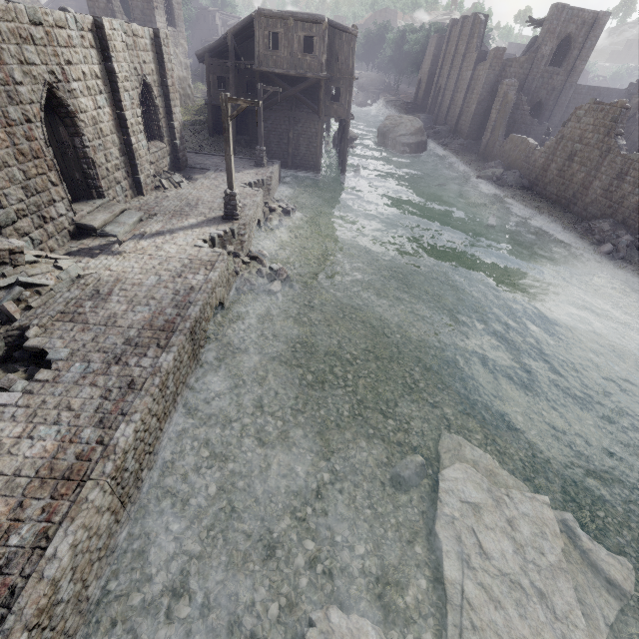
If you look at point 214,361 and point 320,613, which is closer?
point 320,613

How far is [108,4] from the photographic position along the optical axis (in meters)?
27.6

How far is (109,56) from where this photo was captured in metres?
12.8

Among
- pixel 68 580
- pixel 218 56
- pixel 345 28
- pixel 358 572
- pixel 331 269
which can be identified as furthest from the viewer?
pixel 218 56

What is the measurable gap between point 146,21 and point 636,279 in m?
42.0

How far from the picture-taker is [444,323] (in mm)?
13891

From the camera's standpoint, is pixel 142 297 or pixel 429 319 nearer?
pixel 142 297

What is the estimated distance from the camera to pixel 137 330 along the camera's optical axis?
28.2 feet

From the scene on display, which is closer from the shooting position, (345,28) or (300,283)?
(300,283)

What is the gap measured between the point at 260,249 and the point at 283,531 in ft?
40.9

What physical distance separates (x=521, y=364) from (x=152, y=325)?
13.1 metres

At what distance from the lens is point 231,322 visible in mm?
11711

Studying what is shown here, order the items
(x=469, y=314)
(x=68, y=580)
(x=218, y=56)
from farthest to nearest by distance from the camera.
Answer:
1. (x=218, y=56)
2. (x=469, y=314)
3. (x=68, y=580)

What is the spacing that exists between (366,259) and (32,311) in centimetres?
1414

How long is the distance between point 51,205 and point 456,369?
1540cm

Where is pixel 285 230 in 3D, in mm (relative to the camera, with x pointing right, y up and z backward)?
(-2030, 5266, -18828)

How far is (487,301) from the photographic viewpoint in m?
15.8

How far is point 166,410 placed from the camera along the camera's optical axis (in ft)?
25.3

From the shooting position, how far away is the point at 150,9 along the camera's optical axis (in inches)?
1086

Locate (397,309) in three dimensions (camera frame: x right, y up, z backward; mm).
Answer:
(3513, 470, -14320)

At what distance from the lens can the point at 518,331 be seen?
14.1m

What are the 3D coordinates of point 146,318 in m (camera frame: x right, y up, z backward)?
(-4.90, 0.04, -9.03)

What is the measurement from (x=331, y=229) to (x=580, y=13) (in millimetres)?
39614
